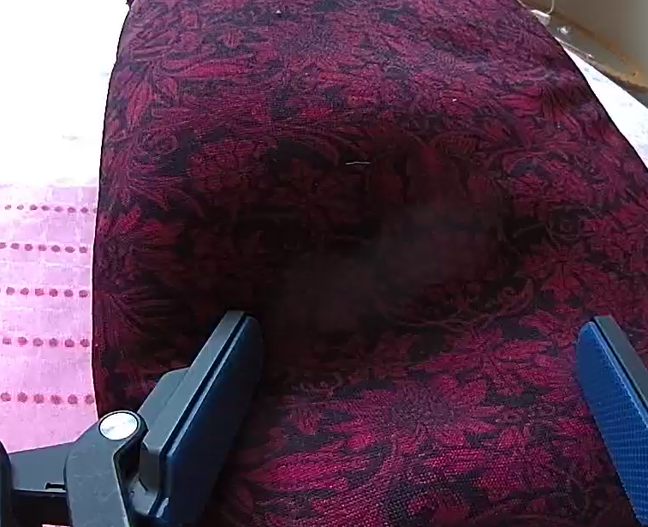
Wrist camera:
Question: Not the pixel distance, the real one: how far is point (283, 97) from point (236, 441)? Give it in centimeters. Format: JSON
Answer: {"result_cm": 8.2}

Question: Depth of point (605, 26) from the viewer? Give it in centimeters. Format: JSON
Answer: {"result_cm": 154.0}

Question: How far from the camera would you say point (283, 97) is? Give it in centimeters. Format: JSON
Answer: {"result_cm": 12.9}

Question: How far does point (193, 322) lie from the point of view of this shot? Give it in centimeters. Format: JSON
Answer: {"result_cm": 12.0}

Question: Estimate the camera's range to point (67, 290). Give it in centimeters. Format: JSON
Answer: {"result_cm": 17.5}

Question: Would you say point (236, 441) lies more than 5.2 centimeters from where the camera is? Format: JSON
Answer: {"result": true}

